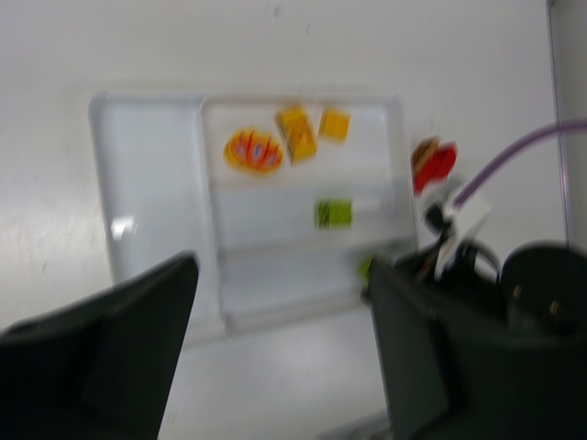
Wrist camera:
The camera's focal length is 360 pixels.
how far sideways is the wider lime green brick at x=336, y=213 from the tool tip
5.7 centimetres right

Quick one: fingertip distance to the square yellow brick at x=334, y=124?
33.5 centimetres

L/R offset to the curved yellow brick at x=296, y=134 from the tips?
0.7 centimetres right

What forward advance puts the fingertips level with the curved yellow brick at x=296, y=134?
27.6 centimetres

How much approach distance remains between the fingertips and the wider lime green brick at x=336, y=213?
21.4 centimetres

